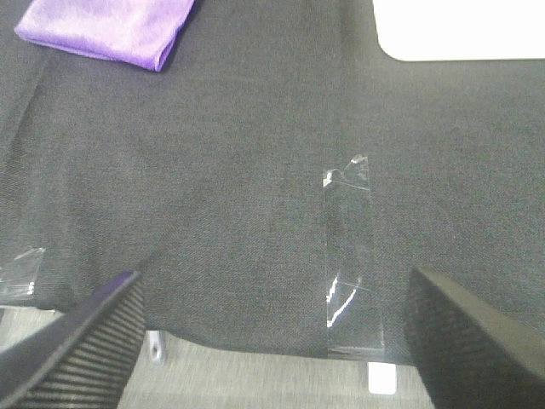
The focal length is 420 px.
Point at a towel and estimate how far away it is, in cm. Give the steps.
Pixel: (111, 28)
Opposite edges: (19, 35), (176, 35)
Size in pixels = 176 - 19 = 157 px
Physical size ≈ 18.7 cm
Distance = focal length × physical size / size in pixels = 420 × 18.7 / 157 = 50.0 cm
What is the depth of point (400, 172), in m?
0.415
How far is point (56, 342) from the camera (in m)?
0.081
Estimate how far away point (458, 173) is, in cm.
41.3
